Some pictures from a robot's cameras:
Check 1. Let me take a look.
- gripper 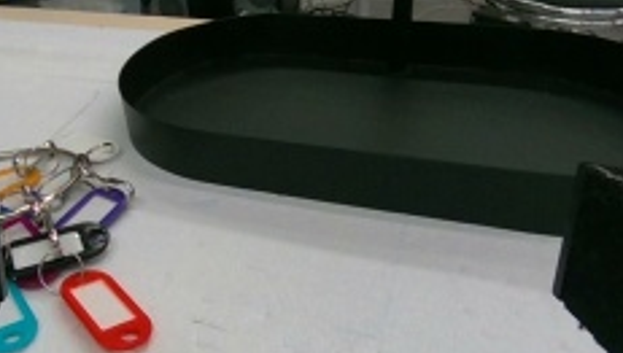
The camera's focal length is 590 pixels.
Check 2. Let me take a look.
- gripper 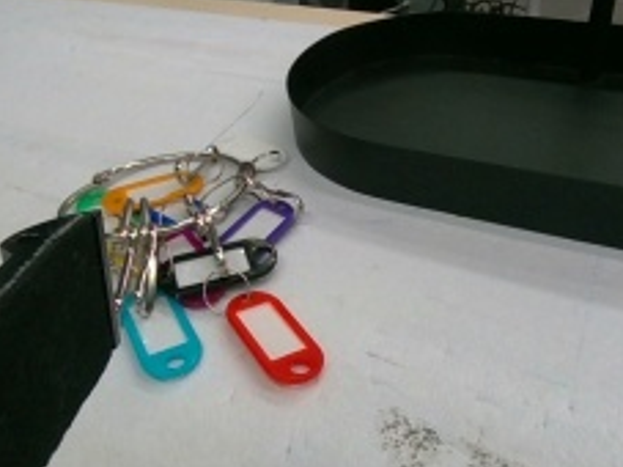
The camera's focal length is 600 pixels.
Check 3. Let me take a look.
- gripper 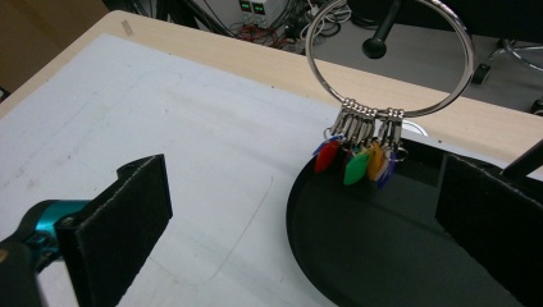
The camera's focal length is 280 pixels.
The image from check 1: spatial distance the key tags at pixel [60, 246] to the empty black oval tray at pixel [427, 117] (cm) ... 20.7
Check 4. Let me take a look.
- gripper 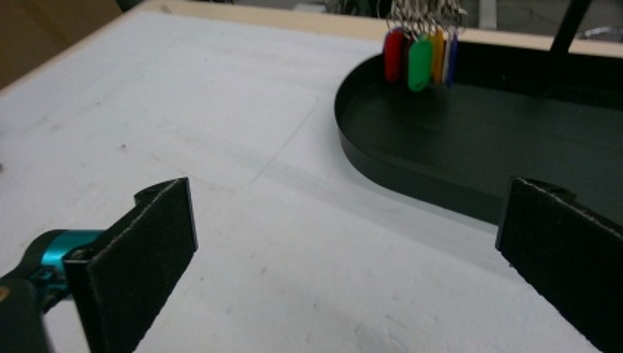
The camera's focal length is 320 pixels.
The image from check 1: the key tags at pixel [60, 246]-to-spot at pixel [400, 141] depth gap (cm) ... 8.5
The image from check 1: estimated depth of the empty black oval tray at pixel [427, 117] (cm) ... 33.8
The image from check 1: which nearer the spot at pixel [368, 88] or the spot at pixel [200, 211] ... spot at pixel [200, 211]
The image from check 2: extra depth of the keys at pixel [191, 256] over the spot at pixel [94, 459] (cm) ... 5.6
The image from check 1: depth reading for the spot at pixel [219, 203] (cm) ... 27.3
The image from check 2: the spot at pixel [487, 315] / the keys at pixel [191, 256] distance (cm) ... 11.8
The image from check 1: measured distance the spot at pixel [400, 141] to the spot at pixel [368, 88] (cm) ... 6.4
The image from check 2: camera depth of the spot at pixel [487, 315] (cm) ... 21.6
